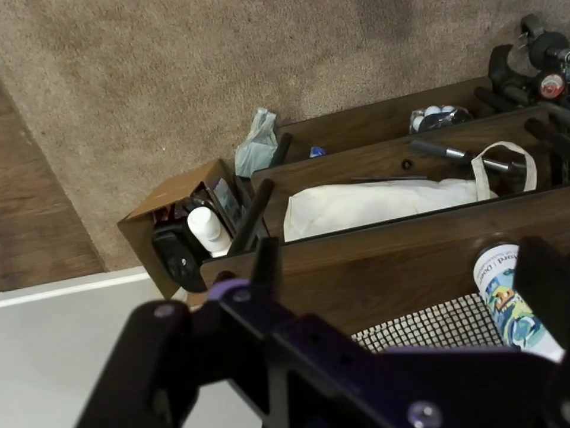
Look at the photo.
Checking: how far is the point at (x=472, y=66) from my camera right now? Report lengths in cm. around 117.2 centimeters
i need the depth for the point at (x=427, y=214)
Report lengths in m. around 0.550 meters
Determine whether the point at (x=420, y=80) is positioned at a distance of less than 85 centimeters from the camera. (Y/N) N
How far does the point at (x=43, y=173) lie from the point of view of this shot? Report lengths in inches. around 59.7 inches
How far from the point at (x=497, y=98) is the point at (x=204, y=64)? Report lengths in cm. around 79.9 centimeters
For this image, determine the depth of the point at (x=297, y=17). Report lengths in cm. around 118.2 centimeters
